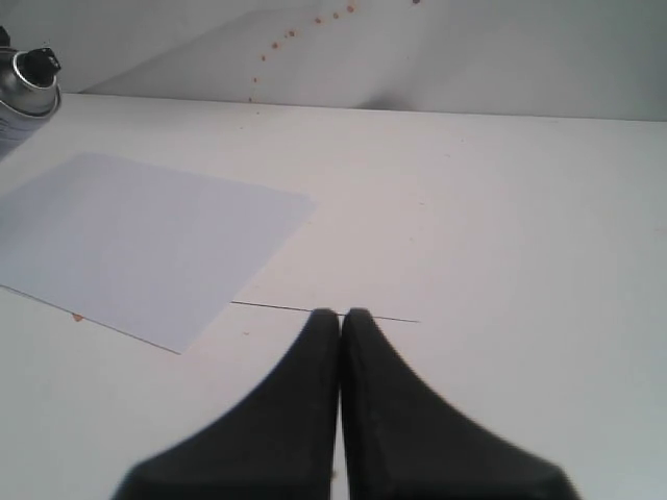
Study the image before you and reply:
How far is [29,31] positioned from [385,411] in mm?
832

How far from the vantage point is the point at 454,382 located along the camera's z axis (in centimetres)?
32.1

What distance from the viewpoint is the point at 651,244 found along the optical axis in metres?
0.434

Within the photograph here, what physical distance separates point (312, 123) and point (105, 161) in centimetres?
25.0

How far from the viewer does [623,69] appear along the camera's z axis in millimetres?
608

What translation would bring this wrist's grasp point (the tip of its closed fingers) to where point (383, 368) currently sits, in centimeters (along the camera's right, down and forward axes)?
(0.7, -1.0, -3.3)

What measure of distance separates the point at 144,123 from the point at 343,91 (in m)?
0.265

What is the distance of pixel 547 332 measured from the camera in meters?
0.354

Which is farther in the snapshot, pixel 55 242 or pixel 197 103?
pixel 197 103

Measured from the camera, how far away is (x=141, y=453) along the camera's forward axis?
28.6 centimetres

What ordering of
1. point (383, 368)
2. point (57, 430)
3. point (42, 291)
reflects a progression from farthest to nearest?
1. point (42, 291)
2. point (57, 430)
3. point (383, 368)

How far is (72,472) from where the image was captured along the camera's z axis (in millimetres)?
278

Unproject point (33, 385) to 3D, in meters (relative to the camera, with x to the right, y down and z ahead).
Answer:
(-0.188, 0.099, 0.326)

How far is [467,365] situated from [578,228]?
0.655 feet

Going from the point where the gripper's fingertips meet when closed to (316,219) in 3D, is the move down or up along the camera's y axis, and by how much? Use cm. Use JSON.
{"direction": "up", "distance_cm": 4.2}

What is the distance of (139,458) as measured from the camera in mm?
283

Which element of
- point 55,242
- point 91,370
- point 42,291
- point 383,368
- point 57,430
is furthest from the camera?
point 55,242

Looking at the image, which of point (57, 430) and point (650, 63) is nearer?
point (57, 430)

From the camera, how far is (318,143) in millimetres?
615

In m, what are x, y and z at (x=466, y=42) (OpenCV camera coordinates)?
(0.162, -0.226, 0.626)

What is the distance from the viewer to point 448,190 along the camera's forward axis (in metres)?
0.516

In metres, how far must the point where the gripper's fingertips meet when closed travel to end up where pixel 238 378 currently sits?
0.224

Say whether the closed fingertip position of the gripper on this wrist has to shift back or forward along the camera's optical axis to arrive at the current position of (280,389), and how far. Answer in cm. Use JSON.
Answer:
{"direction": "back", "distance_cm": 4.0}

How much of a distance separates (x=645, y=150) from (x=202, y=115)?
541 mm

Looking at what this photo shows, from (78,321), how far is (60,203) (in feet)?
0.602

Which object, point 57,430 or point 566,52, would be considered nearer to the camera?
point 57,430

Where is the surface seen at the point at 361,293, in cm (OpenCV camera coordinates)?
(2.2, 4.9, 39.1)
